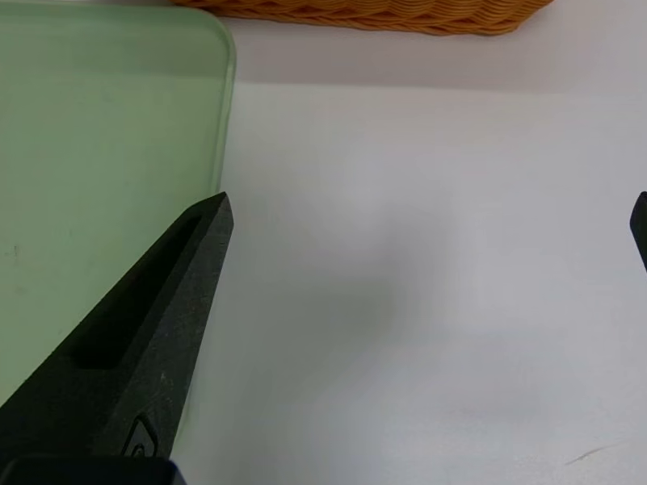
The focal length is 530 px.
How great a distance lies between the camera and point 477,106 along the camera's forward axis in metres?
0.311

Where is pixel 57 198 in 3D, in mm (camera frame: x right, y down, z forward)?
(-148, -25, 312)

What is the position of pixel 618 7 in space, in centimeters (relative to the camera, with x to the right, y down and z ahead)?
(19.6, -15.7, 32.4)

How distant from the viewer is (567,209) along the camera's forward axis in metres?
0.287

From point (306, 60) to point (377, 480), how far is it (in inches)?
9.64

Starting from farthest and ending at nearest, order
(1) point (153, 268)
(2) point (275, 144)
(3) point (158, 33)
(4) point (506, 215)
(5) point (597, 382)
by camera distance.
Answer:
(3) point (158, 33) → (2) point (275, 144) → (4) point (506, 215) → (5) point (597, 382) → (1) point (153, 268)

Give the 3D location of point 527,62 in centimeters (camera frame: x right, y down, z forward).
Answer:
(12.9, -11.4, 31.7)

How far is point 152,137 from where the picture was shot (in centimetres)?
31.9

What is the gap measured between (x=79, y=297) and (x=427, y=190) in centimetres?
19.8

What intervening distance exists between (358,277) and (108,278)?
134 millimetres

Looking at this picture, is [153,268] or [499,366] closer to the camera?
[153,268]

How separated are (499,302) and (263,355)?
0.128 metres

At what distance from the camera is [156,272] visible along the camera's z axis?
0.095m

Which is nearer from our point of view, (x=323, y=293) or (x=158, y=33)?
(x=323, y=293)

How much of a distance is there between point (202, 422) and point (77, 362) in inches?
8.18

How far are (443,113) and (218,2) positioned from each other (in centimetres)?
15.1

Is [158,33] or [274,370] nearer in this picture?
[274,370]

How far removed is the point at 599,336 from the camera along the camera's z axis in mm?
265

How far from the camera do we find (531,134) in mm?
303

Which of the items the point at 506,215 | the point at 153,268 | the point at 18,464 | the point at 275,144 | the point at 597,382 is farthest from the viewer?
the point at 275,144

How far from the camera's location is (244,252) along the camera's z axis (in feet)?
0.970

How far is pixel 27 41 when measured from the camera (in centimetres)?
34.5

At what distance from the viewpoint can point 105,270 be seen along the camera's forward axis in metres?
0.297
